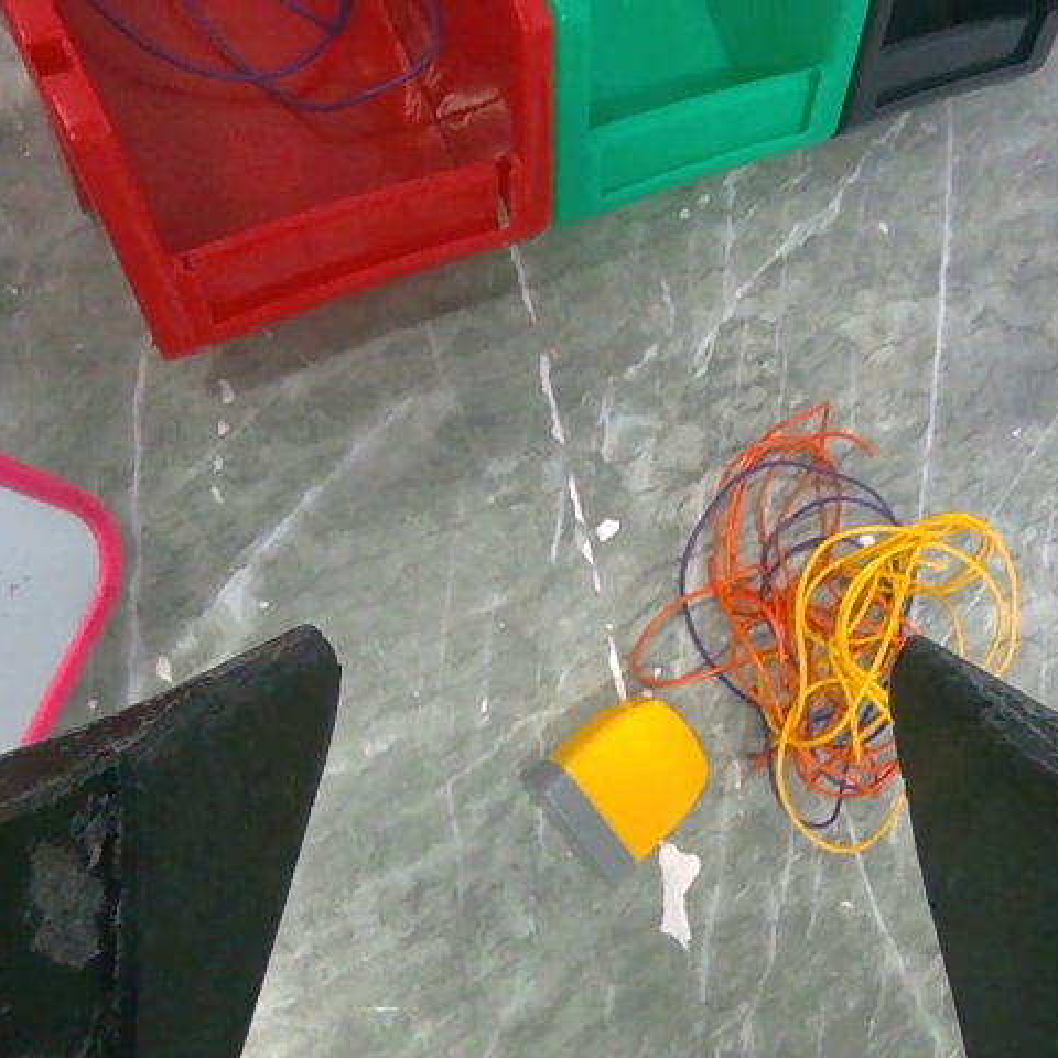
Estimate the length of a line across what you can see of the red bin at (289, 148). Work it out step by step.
Actual size: about 12.3 cm
Edge pixels: (73, 178), (547, 178)
Apparent size = 547 - 73 = 474 px
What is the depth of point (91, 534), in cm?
22.4
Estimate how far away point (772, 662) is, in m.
0.359
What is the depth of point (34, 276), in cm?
26.2
